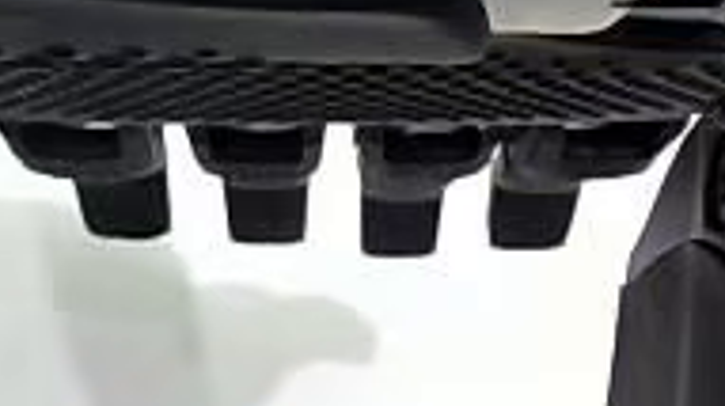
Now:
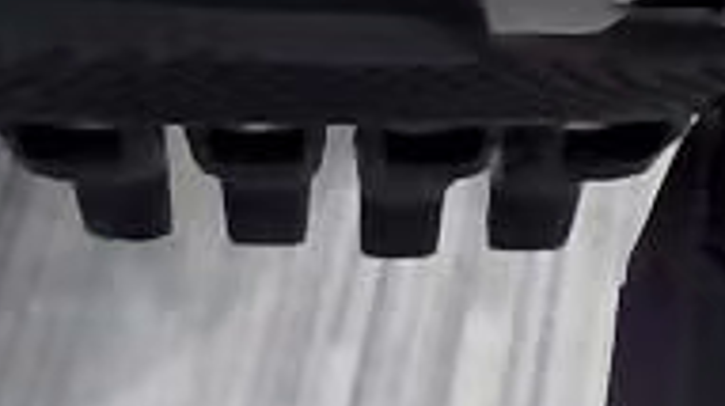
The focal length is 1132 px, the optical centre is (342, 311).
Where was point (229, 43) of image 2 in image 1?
on the gripper
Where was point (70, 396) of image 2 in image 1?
out of view
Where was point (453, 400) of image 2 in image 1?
out of view
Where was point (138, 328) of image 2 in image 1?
out of view
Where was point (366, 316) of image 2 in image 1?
out of view
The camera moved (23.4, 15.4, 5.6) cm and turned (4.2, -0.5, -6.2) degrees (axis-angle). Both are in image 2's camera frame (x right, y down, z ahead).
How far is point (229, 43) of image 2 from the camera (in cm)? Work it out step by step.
Match in image 1: it moves with the camera, so can't triangulate
Depth by eye: about 6.3 cm
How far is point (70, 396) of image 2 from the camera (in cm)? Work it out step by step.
Match in image 1: out of view, so can't triangulate
Depth by eye: about 65.5 cm
